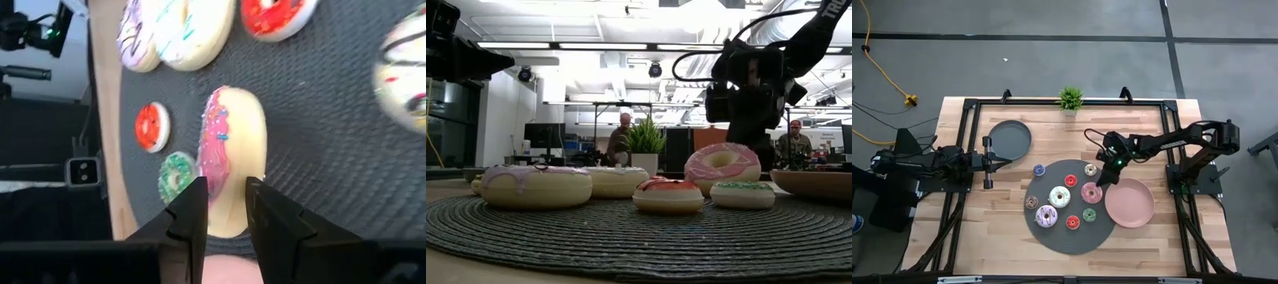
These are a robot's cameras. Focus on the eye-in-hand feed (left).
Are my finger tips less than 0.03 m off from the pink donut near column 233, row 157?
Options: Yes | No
Yes
